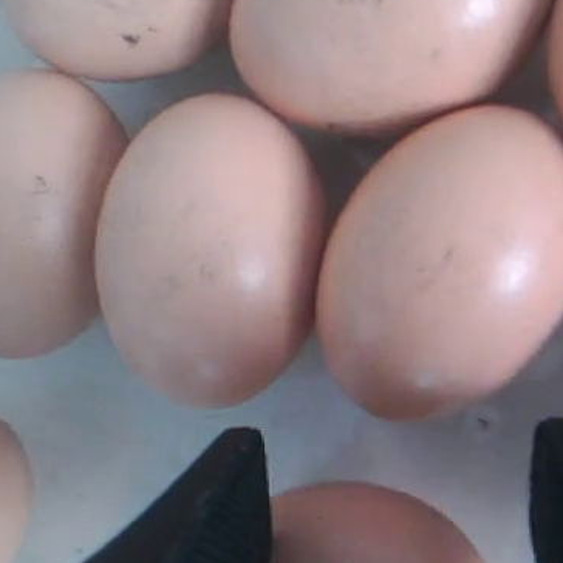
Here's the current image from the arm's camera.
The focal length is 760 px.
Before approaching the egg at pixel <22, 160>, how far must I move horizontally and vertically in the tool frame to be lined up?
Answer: It's 6.7 cm left and 4.3 cm up in the gripper's frame.
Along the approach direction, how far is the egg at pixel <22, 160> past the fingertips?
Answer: Estimated 3.7 cm.
